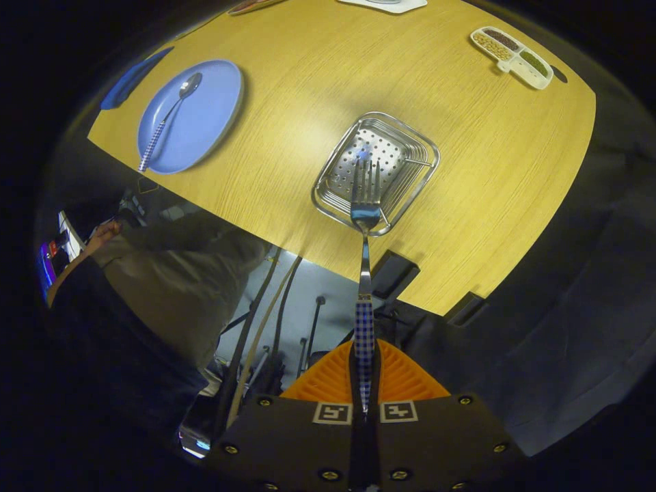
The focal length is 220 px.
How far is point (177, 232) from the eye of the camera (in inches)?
17.45

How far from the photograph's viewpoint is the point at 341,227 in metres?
0.302

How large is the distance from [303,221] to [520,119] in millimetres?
374

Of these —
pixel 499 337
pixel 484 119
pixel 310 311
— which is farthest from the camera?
pixel 310 311

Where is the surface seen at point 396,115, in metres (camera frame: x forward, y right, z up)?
(0.219, 0.074, 0.185)

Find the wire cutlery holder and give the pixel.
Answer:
(417,146)

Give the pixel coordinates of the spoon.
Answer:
(165,121)

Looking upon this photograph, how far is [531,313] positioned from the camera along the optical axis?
0.390 meters

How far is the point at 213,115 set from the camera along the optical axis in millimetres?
224

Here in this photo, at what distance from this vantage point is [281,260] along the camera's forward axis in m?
1.223

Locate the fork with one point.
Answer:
(365, 205)

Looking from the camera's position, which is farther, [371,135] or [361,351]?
[371,135]

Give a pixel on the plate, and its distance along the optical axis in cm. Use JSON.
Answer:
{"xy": [214, 116], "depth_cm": 22.4}

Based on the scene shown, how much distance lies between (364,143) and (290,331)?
153.4 cm

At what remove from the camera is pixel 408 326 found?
135.9cm

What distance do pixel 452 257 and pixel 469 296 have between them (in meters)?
0.110

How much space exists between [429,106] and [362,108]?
8.5 centimetres

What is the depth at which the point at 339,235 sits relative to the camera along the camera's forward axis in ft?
1.012

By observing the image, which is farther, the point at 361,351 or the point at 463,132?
the point at 463,132

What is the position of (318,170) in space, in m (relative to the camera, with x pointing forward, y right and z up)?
(0.265, -0.014, 0.107)

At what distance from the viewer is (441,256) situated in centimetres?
31.2
